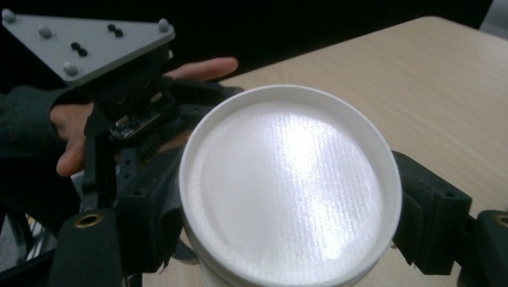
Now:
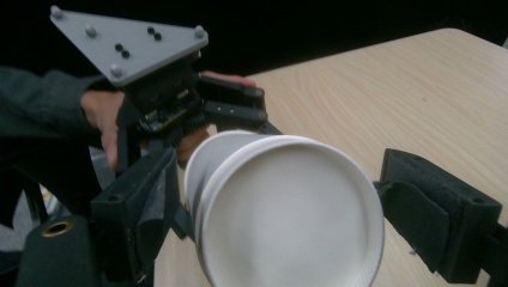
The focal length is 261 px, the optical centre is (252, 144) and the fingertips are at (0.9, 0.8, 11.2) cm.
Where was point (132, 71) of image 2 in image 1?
[89, 68]
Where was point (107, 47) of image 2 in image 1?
[62, 46]
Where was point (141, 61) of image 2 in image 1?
[100, 58]
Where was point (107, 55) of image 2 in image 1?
[62, 55]
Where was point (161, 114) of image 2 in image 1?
[132, 120]
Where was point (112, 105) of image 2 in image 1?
[80, 116]
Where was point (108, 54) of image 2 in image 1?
[63, 53]
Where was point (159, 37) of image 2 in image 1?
[121, 34]
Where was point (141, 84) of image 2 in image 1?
[103, 84]
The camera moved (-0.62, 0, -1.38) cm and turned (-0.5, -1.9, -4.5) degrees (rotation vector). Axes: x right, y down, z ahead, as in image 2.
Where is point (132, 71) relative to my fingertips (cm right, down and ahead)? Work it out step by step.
Same point in image 1: (89, 68)
Lens distortion: small
Without the rotation = (89, 68) rotated by (0.5, 1.9, 4.5) degrees = (107, 55)
Parallax in x = 107 - 132 = -25 px
Pixels from centre = 107 - 252 = -145 px
Depth = (focal length * move right - pixels from centre * move ahead) / parallax = (261 * (-0.62) - (-145) * (-1.38)) / (-25) = (-161.82 - 200.1) / (-25) = -361.92 / (-25) = 14.5 cm
Right of the camera = (x - centre x) * depth / focal length = (132 - 252) * 14.5 / 261 = -6.7 cm
Down from the camera = (y - centre y) * depth / focal length = (71 - 144) * 14.5 / 261 = -4.1 cm
From the fingertips = (right, down, depth) - fingertips = (-6.7, -4.1, 14.5) - (0.9, 0.8, 11.2) = (-7.6, -4.9, 3.3) cm
Would the fingertips close on that exact spot? no
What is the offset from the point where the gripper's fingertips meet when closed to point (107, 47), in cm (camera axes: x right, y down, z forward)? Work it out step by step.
Same point in image 1: (62, 46)
Lens distortion: small
Without the rotation = (62, 46) rotated by (0.5, 1.9, 4.5) degrees = (82, 32)
Parallax in x = 82 - 107 = -25 px
Pixels from centre = 82 - 252 = -170 px
Depth = (focal length * move right - pixels from centre * move ahead) / parallax = (261 * (-0.62) - (-170) * (-1.38)) / (-25) = (-161.82 - 234.6) / (-25) = -396.42 / (-25) = 15.9 cm
Right of the camera: about -9.0 cm
Down from the camera: about -6.0 cm
From the fingertips = (right, down, depth) - fingertips = (-9.0, -6.0, 15.9) - (0.9, 0.8, 11.2) = (-9.9, -6.8, 4.7) cm
Would the fingertips close on that exact spot? no
